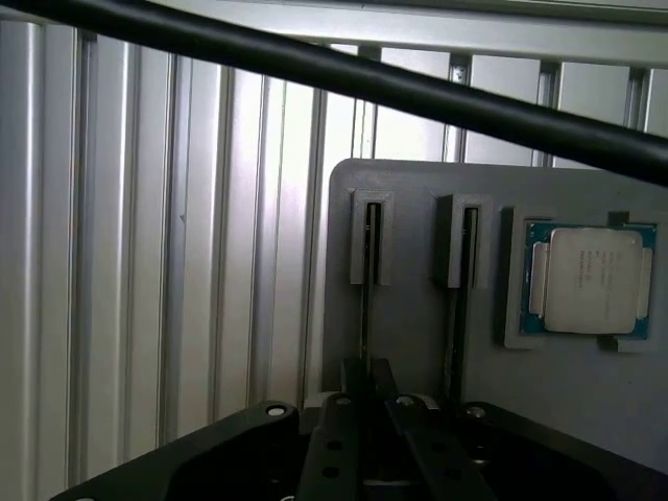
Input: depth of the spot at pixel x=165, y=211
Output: 7.1 inches
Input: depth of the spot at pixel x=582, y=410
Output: 7.1 inches
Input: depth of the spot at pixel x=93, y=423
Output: 7.3 inches
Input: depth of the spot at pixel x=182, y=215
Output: 7.1 inches
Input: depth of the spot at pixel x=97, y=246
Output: 7.1 inches
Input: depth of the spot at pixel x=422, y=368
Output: 6.9 inches
